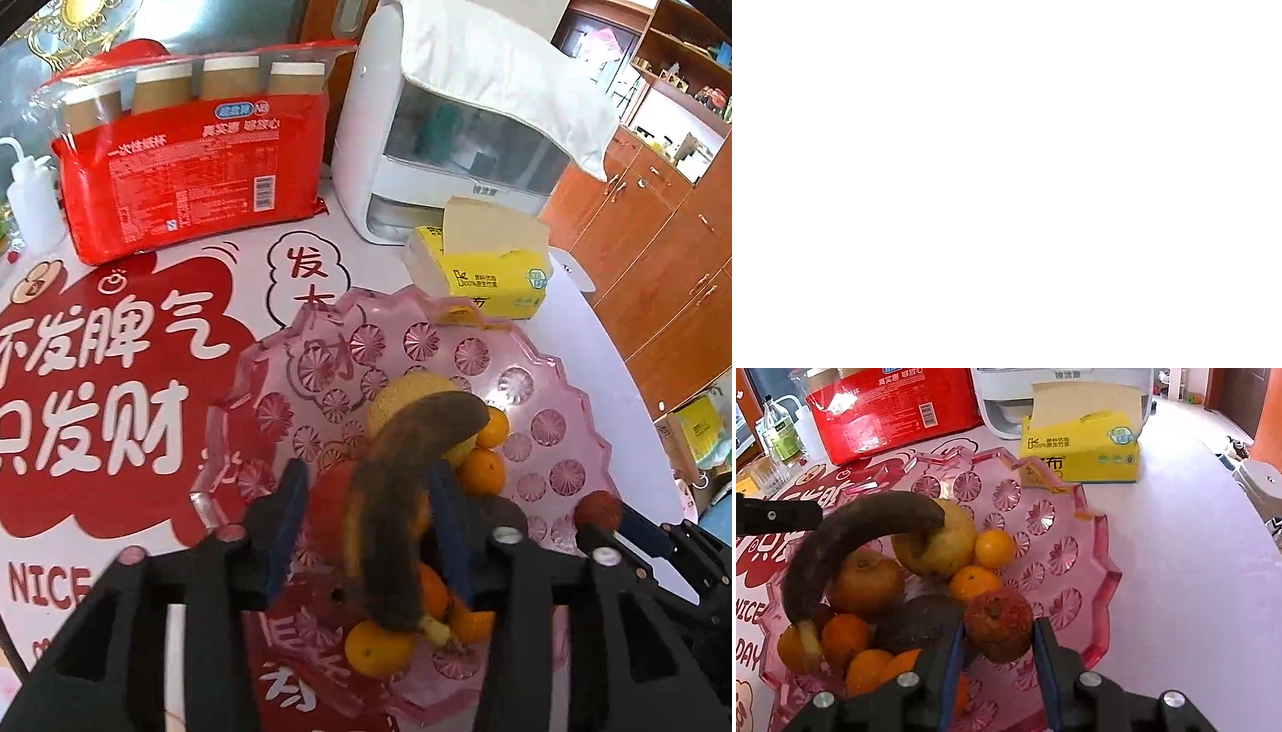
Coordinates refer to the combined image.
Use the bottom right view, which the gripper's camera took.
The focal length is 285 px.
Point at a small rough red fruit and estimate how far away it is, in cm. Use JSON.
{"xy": [997, 617], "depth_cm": 10.8}
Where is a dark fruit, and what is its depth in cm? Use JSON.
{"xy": [922, 622], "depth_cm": 16.2}
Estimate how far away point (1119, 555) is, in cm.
24.1
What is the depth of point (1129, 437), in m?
0.262
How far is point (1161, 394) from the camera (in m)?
2.279
